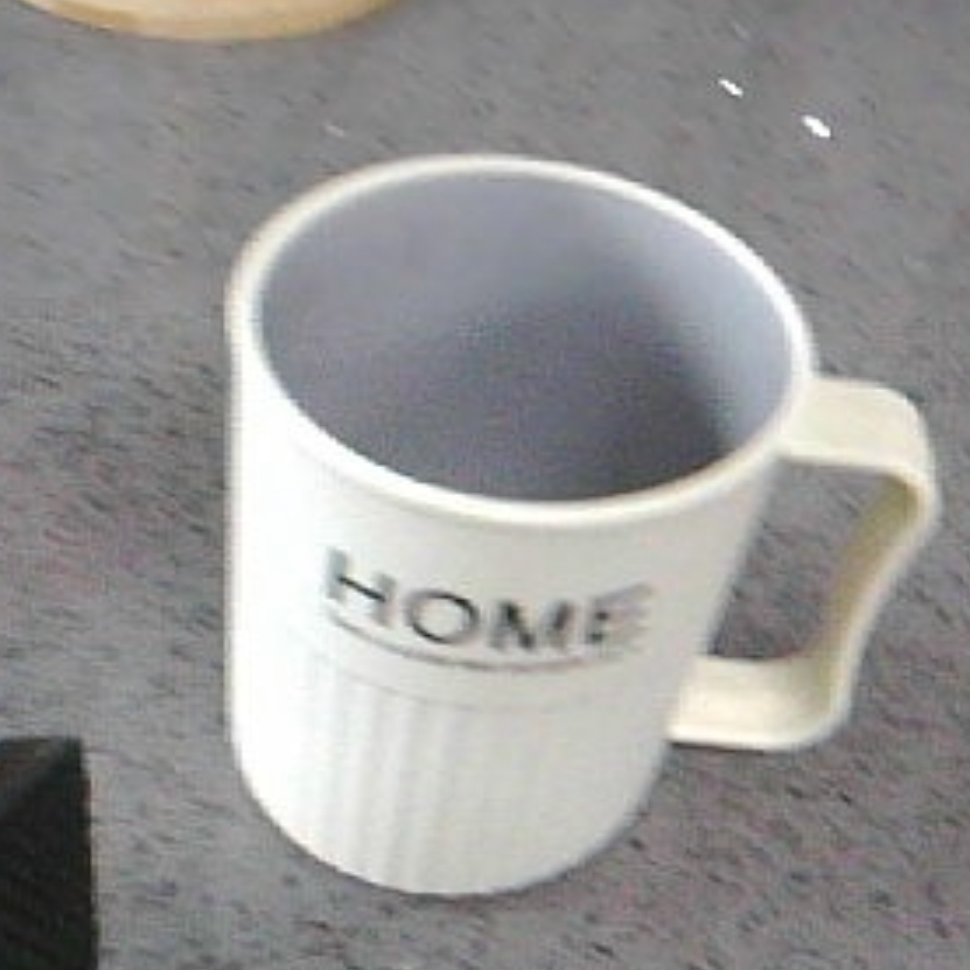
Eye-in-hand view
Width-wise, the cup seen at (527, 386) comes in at 10.6 cm.
